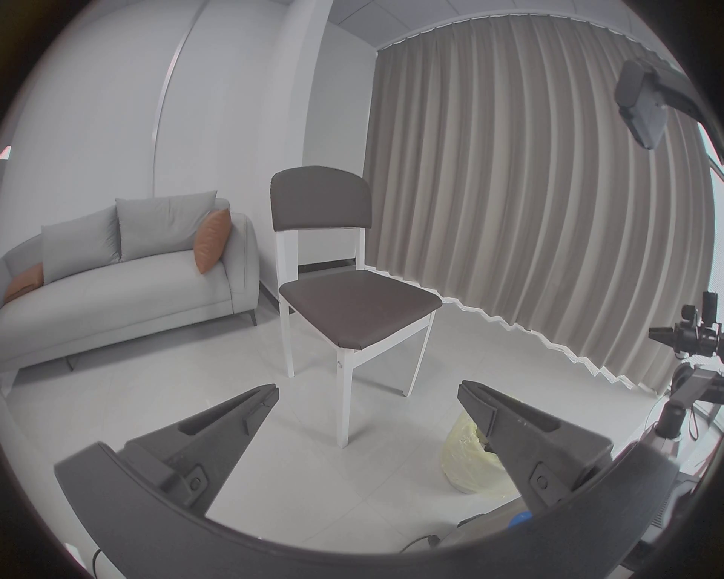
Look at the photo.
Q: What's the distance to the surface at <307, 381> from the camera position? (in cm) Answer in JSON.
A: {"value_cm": 76.9}
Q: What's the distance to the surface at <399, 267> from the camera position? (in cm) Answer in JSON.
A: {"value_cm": 205.2}
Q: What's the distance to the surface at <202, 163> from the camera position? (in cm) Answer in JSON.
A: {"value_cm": 103.8}
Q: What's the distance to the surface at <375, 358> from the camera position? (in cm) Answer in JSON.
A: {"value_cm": 94.8}
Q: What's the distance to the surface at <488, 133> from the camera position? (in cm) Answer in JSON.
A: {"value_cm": 108.6}
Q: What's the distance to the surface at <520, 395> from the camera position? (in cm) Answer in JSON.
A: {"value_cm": 71.1}
